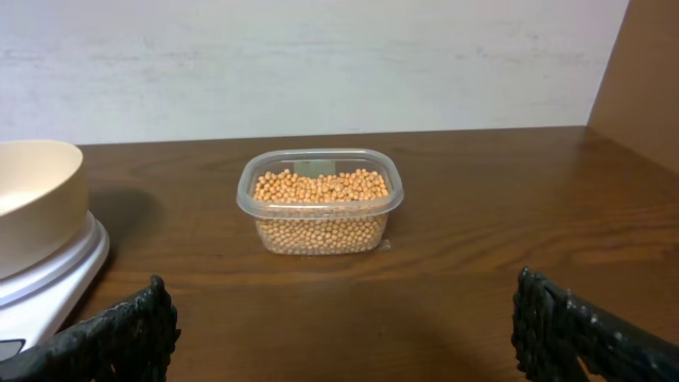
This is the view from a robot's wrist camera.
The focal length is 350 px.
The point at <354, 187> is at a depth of 37 cm.
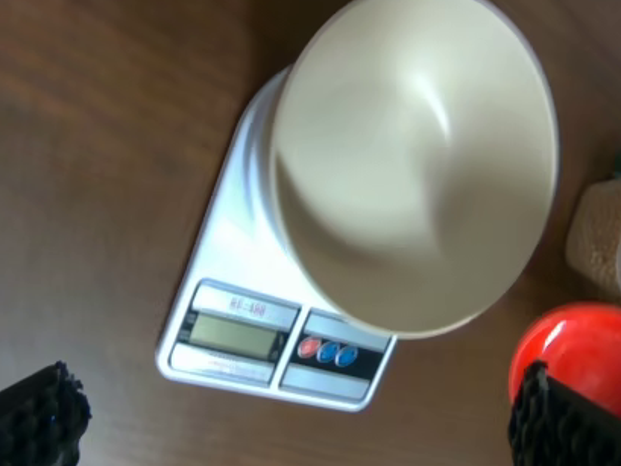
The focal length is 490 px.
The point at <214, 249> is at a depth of 28 cm.
